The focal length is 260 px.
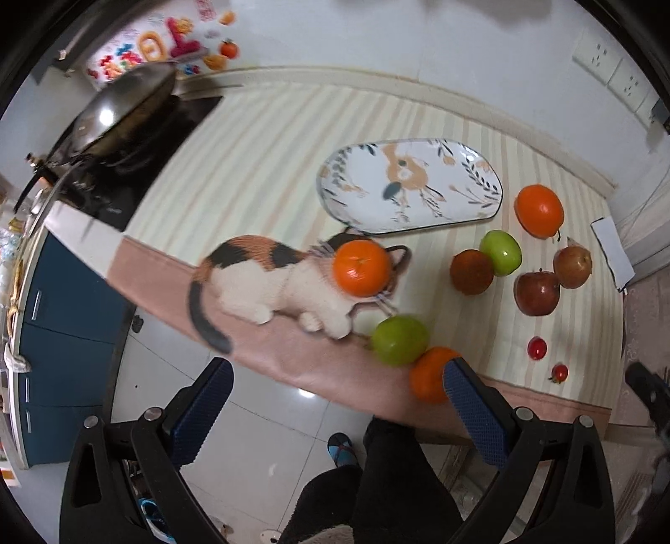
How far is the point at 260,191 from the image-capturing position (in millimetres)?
363

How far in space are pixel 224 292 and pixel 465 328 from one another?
313 mm

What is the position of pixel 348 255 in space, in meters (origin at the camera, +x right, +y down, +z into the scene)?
(0.013, -0.030, 0.272)

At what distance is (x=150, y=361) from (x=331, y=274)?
1.312m

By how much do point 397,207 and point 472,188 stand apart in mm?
134

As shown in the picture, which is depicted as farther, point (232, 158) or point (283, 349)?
point (232, 158)

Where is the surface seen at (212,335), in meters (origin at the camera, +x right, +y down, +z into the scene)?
(-0.162, 0.067, 0.301)

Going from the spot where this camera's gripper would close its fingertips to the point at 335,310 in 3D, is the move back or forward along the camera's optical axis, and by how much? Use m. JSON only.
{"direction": "forward", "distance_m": 0.172}

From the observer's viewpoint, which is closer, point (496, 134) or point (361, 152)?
point (361, 152)

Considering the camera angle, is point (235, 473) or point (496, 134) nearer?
point (496, 134)

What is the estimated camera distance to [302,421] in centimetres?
96.8

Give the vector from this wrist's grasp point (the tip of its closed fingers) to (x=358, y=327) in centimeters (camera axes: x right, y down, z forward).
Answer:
(2.5, 1.6, 16.5)

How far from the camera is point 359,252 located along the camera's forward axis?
10.63 inches

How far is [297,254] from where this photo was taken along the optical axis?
0.327m

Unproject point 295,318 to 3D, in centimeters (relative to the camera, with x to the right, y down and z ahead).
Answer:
(-4.9, 4.1, 30.2)

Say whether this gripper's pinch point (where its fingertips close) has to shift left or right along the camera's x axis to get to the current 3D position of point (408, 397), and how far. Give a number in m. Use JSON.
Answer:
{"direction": "right", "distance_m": 0.082}

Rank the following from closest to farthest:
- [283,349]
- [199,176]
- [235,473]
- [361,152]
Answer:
[283,349]
[361,152]
[199,176]
[235,473]

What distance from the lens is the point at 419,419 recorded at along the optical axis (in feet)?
0.849

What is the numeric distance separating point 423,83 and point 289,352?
545 mm

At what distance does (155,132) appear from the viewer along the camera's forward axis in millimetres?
374

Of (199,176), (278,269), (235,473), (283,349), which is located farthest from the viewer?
(235,473)

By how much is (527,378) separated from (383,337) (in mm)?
224

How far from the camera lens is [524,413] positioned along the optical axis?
64 mm

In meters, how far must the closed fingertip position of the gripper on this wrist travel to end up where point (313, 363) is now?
0.167

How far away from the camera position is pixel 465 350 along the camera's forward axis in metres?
0.278

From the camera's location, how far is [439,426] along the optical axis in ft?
0.833

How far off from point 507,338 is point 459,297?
0.090 meters
